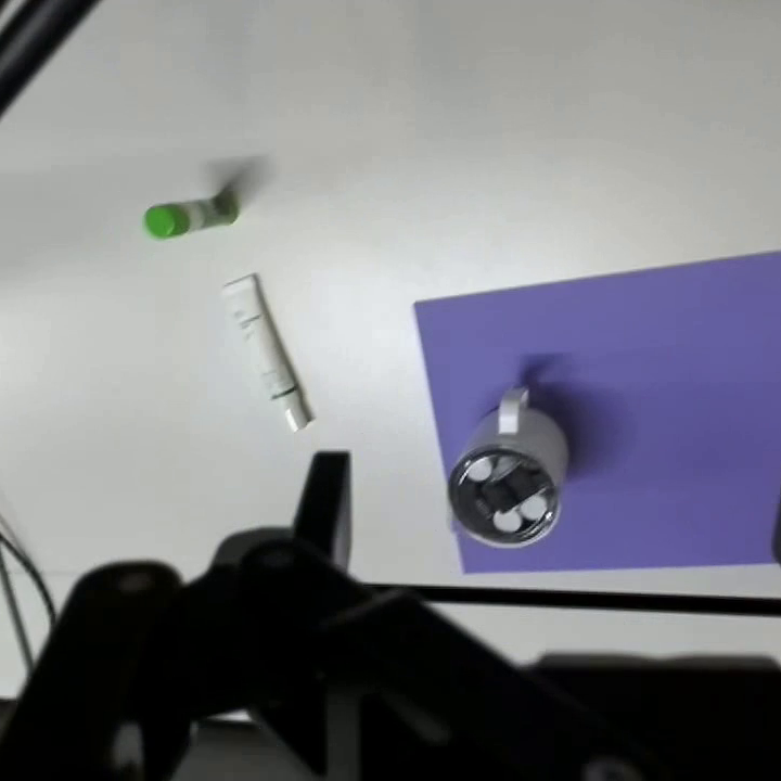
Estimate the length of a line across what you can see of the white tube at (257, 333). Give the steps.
Physical size ≈ 14.4 cm
Endpoints: (236, 280), (296, 431)
Apparent size = sqrt((296 - 236)^2 + (431 - 280)^2) = 162 px
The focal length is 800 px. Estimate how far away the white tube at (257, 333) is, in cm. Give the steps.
Depth = focal length * physical size / apparent size = 800 * 14.4 / 162 = 71.1 cm
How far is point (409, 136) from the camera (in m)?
0.633
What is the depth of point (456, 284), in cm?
65.8
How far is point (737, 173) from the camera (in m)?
0.587
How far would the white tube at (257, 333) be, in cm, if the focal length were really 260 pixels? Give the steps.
Depth = focal length * physical size / apparent size = 260 * 14.4 / 162 = 23.1 cm
